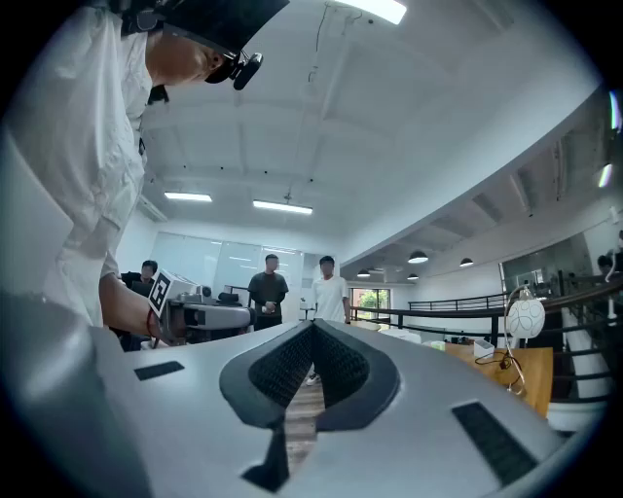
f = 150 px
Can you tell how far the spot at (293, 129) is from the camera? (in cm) 223cm.
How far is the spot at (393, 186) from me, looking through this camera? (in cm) 231cm.
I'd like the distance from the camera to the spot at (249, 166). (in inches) 119in.
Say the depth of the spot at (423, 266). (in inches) 260in.
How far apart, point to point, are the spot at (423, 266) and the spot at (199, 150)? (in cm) 984cm.
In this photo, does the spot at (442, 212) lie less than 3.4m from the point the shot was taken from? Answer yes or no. Yes.
